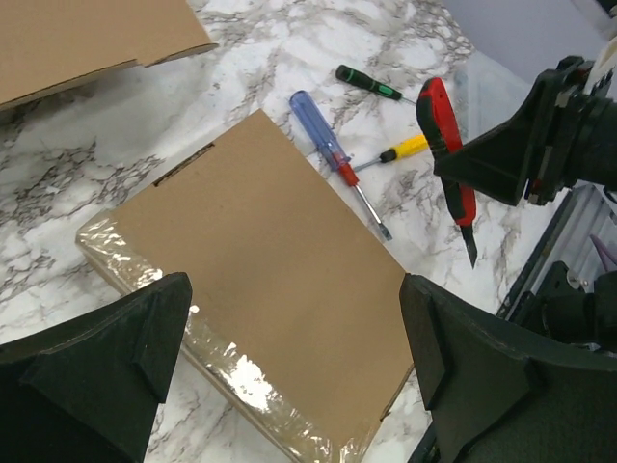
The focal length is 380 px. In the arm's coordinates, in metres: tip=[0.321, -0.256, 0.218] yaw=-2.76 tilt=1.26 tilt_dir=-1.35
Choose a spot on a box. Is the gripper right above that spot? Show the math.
Box: at (260, 289)
Where the gripper would land: (217, 323)
Error right in the image ≈ 0.031 m
Error up in the image ≈ 0.027 m
Image right, in the arm's axes = (cos(yaw), sin(yaw)) = (cos(-2.76), sin(-2.76)) = (-0.928, -0.372)
Image up, in the arm's axes = (-sin(yaw), cos(yaw)) = (0.372, -0.928)
Move = error right * image right + error up * image up = 0.031 * (-0.928, -0.372) + 0.027 * (0.372, -0.928) = (-0.019, -0.037) m
Goal = tip + move = (0.321, -0.256) + (-0.019, -0.037) = (0.302, -0.293) m
Distance to move = sqrt((-0.019)^2 + (-0.037)^2) = 0.042 m
Lined up (within 0.02 m)? 0.042 >= 0.02, so no
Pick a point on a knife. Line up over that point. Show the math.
Knife: at (448, 144)
Where the gripper would land: (217, 323)
Error right in the image ≈ 0.181 m
Error up in the image ≈ 0.162 m
Image right, in the arm's axes = (cos(yaw), sin(yaw)) = (cos(-2.76), sin(-2.76)) = (-0.928, -0.372)
Image up, in the arm's axes = (-sin(yaw), cos(yaw)) = (0.372, -0.928)
Move = error right * image right + error up * image up = 0.181 * (-0.928, -0.372) + 0.162 * (0.372, -0.928) = (-0.108, -0.218) m
Goal = tip + move = (0.321, -0.256) + (-0.108, -0.218) = (0.213, -0.474) m
Distance to move = sqrt((-0.108)^2 + (-0.218)^2) = 0.243 m
Lined up already (within 0.02 m)? 0.243 >= 0.02, so no
